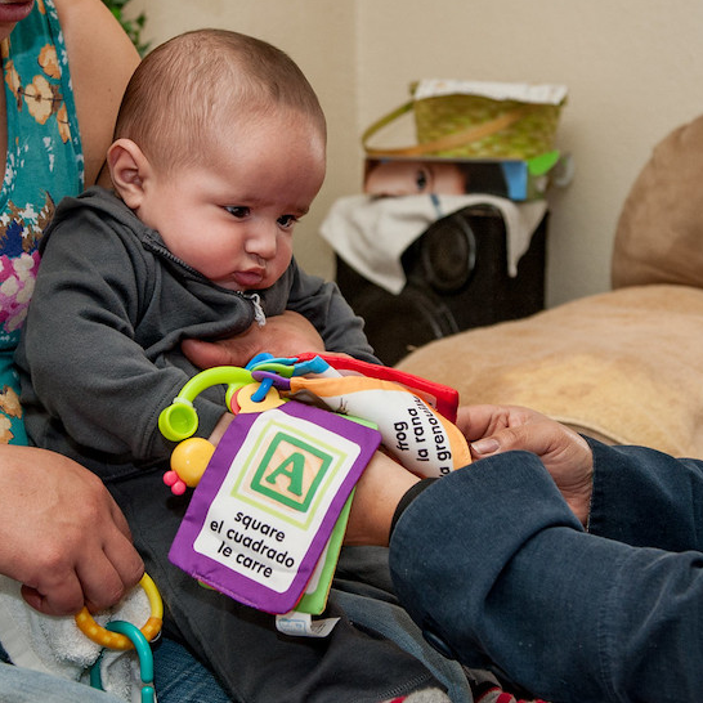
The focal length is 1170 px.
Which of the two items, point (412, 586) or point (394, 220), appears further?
point (394, 220)

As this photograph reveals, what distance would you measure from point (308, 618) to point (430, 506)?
14cm

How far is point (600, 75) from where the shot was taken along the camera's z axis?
11.3ft

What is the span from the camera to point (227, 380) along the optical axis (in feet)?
3.35

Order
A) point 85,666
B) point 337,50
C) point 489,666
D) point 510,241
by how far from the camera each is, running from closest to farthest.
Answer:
point 489,666 < point 85,666 < point 510,241 < point 337,50

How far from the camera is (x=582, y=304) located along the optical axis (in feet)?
8.36

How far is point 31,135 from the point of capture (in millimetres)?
1216

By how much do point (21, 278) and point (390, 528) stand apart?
0.48 meters

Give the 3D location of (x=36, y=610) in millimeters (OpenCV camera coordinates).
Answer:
(-272, 223, 1053)

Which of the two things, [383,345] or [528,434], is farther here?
[383,345]

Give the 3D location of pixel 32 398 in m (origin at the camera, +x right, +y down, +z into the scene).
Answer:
(-0.31, 0.05, 1.18)

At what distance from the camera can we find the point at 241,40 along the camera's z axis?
129 cm

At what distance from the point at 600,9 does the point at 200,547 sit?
2.88m

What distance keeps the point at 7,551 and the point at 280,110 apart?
0.53 m

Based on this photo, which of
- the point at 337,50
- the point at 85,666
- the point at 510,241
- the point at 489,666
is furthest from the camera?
the point at 337,50

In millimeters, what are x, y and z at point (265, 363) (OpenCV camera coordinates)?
(-72, 10, 993)

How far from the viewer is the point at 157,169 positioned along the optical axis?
4.06ft

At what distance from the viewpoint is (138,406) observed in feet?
3.40

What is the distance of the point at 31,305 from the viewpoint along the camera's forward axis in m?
1.14

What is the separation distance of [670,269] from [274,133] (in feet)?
5.47

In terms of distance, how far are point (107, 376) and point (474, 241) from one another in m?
2.06

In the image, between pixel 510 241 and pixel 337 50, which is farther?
pixel 337 50

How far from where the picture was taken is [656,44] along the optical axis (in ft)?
10.9
